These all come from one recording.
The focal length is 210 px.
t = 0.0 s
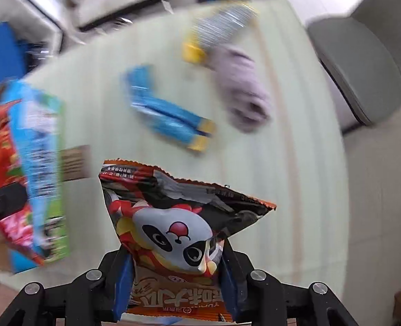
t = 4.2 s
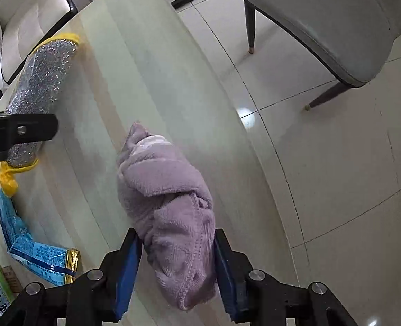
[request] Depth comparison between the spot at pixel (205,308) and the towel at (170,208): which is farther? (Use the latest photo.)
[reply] spot at pixel (205,308)
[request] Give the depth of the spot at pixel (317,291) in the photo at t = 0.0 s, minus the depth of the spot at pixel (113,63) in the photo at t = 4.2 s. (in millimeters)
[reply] -71
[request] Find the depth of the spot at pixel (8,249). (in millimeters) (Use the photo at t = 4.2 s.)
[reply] 138
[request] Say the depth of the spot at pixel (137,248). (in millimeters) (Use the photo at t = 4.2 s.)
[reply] 104
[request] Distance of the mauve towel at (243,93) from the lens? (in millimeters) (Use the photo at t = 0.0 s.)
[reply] 256
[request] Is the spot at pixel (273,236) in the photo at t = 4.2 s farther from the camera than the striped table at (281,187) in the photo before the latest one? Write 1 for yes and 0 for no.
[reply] 0
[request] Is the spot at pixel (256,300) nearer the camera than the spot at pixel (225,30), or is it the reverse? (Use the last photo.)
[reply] spot at pixel (256,300)
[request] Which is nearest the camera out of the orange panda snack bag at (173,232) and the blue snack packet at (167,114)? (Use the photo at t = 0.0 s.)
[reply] orange panda snack bag
